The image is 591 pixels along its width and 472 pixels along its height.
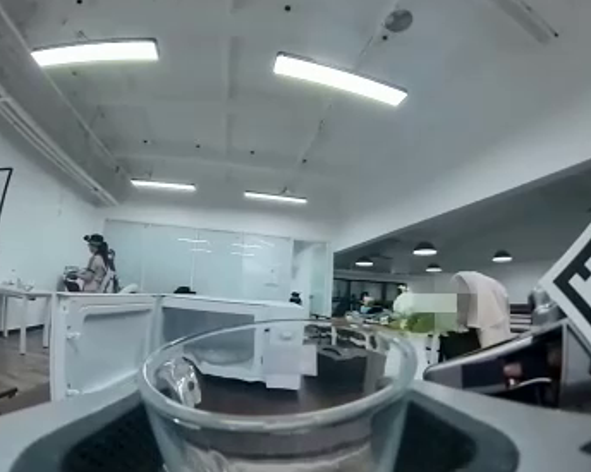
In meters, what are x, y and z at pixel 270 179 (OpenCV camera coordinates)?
(-0.595, -1.384, 6.225)

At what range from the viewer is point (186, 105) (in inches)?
150.34

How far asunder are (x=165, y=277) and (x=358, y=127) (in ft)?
16.024

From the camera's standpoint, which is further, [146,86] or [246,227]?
[246,227]

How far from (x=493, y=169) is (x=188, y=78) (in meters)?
4.086

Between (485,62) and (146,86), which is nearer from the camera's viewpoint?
(485,62)

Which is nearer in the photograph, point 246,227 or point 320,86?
point 320,86

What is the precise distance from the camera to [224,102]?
3783 millimetres

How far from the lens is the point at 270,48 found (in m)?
2.823

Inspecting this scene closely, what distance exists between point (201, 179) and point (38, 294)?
4.234 meters

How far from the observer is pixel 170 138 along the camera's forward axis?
472.0cm

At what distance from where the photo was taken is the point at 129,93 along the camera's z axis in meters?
3.374

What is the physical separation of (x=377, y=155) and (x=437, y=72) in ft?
7.274

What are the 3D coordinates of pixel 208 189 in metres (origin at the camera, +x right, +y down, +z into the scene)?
(-2.079, -1.143, 6.028)

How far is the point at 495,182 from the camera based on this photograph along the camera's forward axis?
2565 mm

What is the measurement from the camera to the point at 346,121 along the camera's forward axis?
415.2 centimetres

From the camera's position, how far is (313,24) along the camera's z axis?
2432 mm
